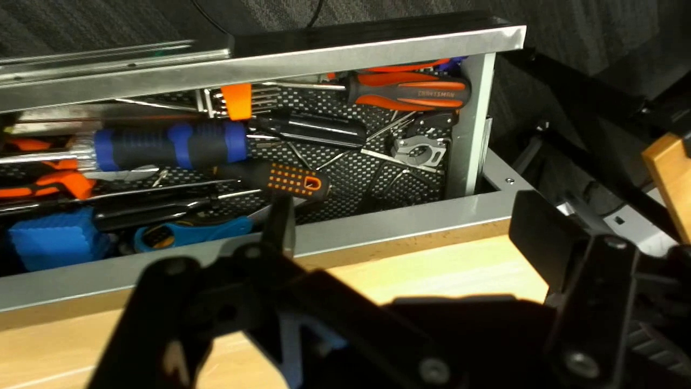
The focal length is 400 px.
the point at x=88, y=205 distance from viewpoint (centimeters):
37
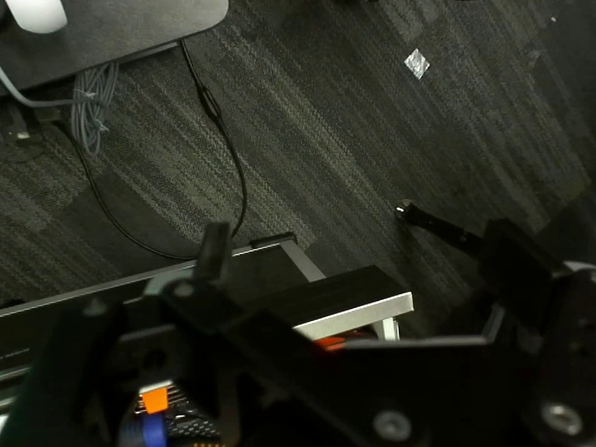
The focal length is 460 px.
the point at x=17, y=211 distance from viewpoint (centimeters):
106
